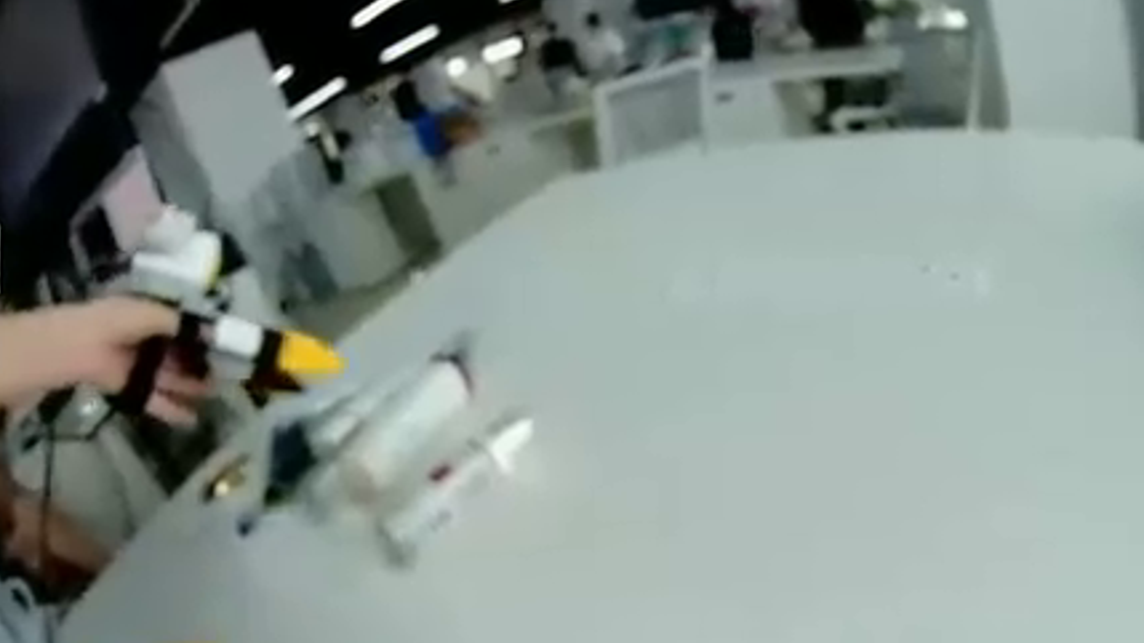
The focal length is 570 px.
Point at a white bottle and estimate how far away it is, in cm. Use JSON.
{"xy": [460, 478], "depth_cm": 33.9}
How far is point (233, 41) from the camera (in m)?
3.71
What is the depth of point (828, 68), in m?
1.80
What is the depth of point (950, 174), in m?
0.52
